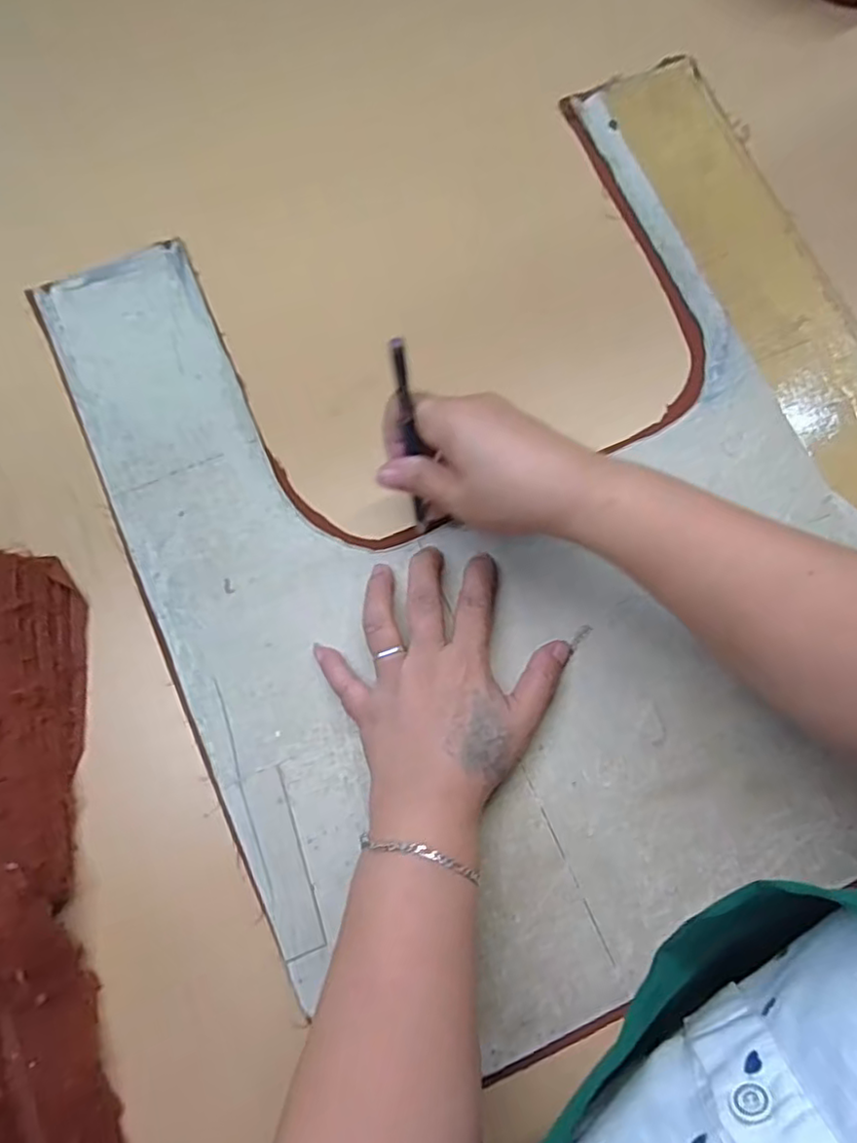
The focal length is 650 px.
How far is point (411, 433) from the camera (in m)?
0.323
